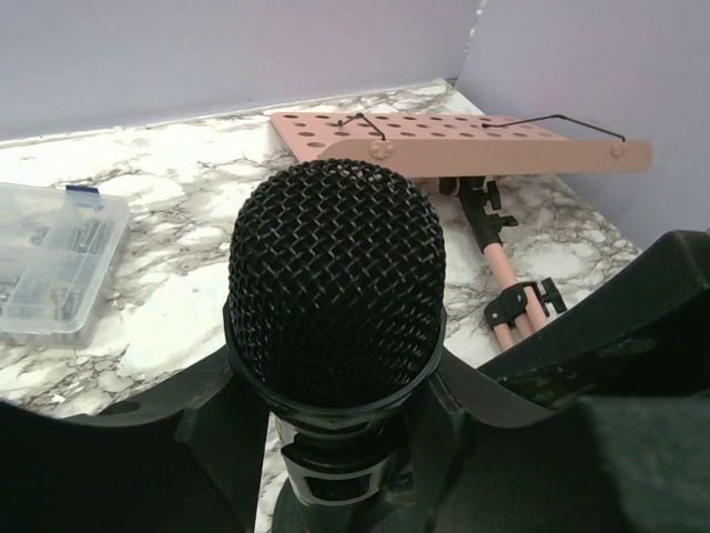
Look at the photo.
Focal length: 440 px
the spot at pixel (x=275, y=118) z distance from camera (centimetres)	55
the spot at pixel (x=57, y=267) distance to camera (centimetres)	33
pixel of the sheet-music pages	No sheet-music pages in this image
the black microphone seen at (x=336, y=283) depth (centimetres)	8
